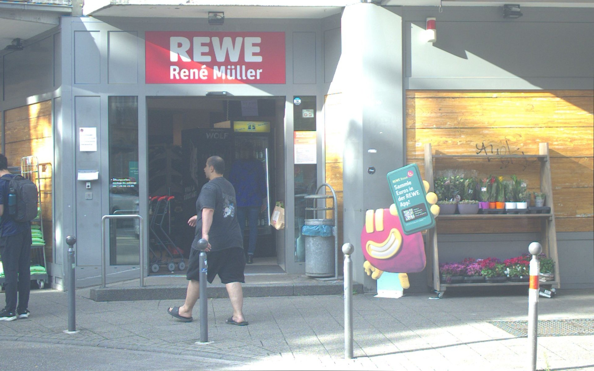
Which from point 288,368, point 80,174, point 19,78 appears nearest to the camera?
point 288,368

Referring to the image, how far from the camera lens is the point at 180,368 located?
339 inches

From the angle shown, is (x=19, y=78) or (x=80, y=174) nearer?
(x=80, y=174)

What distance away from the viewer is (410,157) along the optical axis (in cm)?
1270

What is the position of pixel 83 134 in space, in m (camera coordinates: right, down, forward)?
(-2.68, -0.60, 13.44)

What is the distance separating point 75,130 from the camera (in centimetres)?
1342

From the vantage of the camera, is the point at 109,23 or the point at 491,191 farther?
the point at 109,23

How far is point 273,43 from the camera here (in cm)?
1371

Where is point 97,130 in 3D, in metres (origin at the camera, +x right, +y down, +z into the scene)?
(-2.50, -0.64, 13.44)

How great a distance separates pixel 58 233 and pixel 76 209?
2.56 feet

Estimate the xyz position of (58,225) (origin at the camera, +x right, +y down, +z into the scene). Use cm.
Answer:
(-313, 58, 1406)

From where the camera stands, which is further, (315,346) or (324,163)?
(324,163)

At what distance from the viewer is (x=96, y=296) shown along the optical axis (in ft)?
41.5

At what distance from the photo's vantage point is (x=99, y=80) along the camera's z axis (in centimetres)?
1345

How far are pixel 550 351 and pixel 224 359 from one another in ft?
9.02

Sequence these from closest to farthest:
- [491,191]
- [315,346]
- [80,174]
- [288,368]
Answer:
[288,368], [315,346], [491,191], [80,174]

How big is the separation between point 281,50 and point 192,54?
1.15 meters

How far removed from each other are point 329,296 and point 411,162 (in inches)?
73.0

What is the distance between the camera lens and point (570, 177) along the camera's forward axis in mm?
12948

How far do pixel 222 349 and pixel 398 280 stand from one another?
3549 mm

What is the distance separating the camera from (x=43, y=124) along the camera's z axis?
14570mm

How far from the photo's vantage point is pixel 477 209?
1233 centimetres

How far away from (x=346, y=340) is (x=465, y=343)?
3.61 feet
